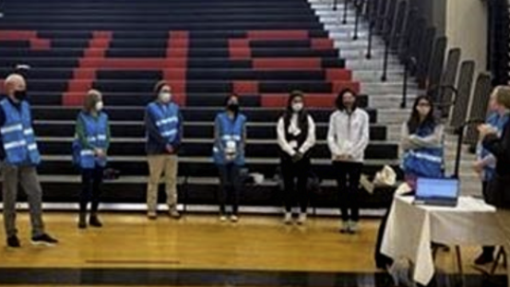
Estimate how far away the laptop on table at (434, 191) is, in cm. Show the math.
Edges: (414, 190), (459, 192)
Physical span ≈ 28.3 cm
Span in the image = √((459 − 414)² + (192 − 190)²) = 45 px
Focal length ≈ 780 px
Depth = focal length × physical span / span in the image = 780 × 28.3 / 45 = 490.5 cm
